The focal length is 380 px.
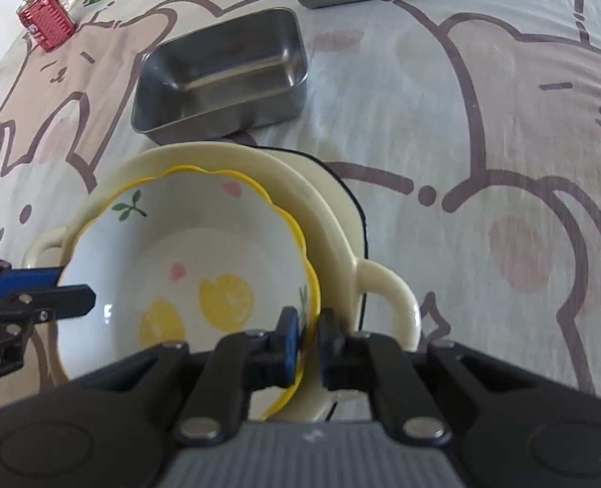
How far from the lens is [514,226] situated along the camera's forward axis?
0.216m

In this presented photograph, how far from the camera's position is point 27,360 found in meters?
0.252

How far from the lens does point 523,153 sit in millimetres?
231

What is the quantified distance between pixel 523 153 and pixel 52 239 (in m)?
0.320

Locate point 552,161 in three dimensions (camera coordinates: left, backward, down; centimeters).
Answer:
(-18.2, -22.4, -5.8)

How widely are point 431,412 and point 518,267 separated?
0.606ft

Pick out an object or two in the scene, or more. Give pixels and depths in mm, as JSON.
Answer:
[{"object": "bowl", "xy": [189, 263], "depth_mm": 189}]

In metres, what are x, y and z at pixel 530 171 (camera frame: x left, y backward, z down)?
(-0.161, -0.226, -0.050)

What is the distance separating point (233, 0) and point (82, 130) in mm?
220

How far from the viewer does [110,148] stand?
12.21 inches

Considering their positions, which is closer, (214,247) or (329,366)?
(329,366)

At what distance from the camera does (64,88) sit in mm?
371

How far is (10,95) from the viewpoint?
1.358 ft

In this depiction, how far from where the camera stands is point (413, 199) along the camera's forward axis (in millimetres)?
236

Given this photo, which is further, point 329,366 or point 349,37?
point 349,37

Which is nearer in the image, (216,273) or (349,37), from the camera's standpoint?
(216,273)

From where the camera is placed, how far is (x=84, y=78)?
36.6cm
